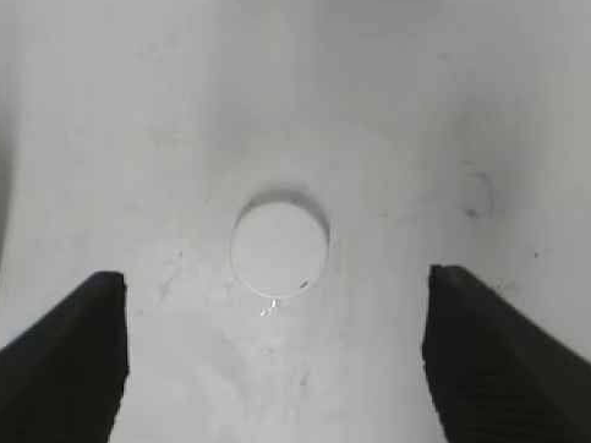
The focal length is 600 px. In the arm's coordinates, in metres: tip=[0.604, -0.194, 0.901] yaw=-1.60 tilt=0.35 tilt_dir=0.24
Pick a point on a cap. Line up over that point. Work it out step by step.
Cap: at (279, 250)
Spot straight below the gripper: (299, 225)
Error right in the image ≈ -0.008 m
Error up in the image ≈ -0.009 m
Image right, in the arm's axes = (cos(yaw), sin(yaw)) = (cos(-1.60), sin(-1.60)) = (-0.029, -1.000)
Image up, in the arm's axes = (-sin(yaw), cos(yaw)) = (1.000, -0.029)
Move = error right × image right + error up × image up = -0.008 × (-0.029, -1.000) + (-0.009) × (1.000, -0.029) = (-0.009, 0.008) m
Goal = tip + move = (0.604, -0.194) + (-0.009, 0.008) = (0.595, -0.186) m
Distance to move = √((-0.009)² + 0.008²) = 0.012 m
Lined up already (within 0.02 m)? 0.012 < 0.02, so yes
